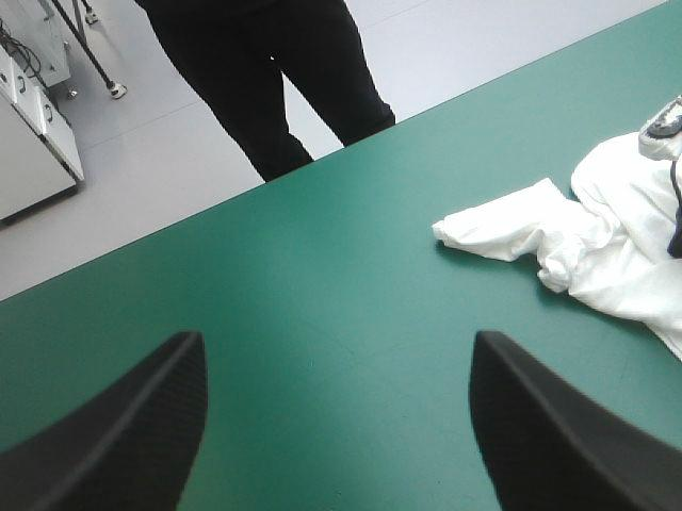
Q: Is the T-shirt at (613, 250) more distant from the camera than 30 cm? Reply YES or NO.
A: YES
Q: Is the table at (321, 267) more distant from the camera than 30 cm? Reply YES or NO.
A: YES
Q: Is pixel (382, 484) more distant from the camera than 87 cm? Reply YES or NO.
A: NO
